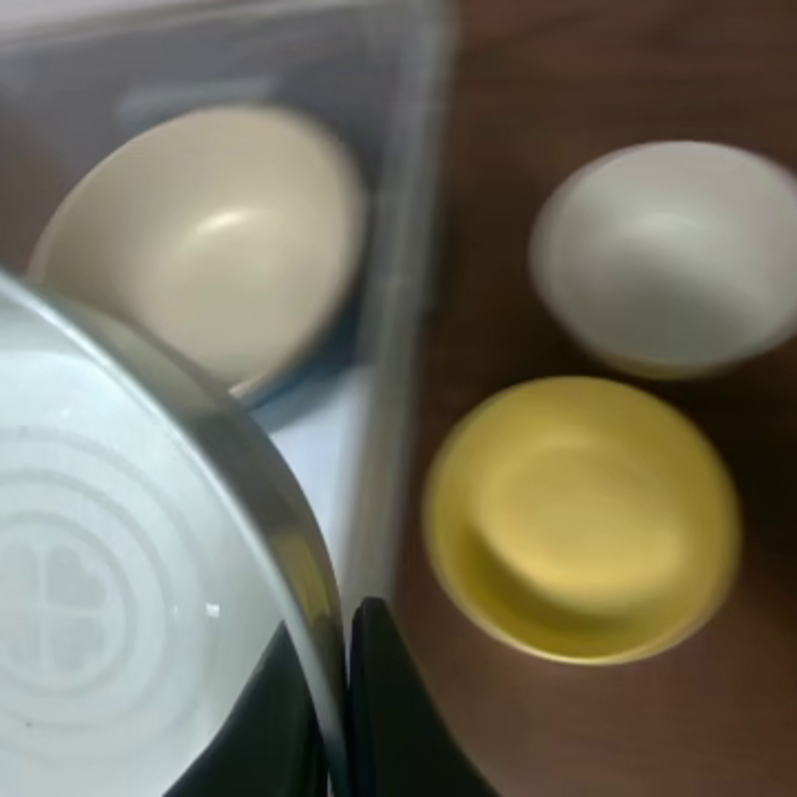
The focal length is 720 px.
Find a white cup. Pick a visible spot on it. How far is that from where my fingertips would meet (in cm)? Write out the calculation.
Where the fingertips would meet: pixel (330, 659), depth ~ 9.5 cm
White cup: pixel (685, 235), depth ~ 37.1 cm
Forward = object depth - fingertip depth = 37.1 - 9.5 = 27.6 cm
Right of the fingertips ~ 18.3 cm
Down from the fingertips ~ -11.8 cm
Straight-line distance = sqrt(forward**2 + right**2 + down**2) = sqrt(27.6**2 + 18.3**2 + (-11.8)**2) = 35.2 cm
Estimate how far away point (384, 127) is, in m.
0.454
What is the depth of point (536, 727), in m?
0.310
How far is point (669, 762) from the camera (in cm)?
29.2
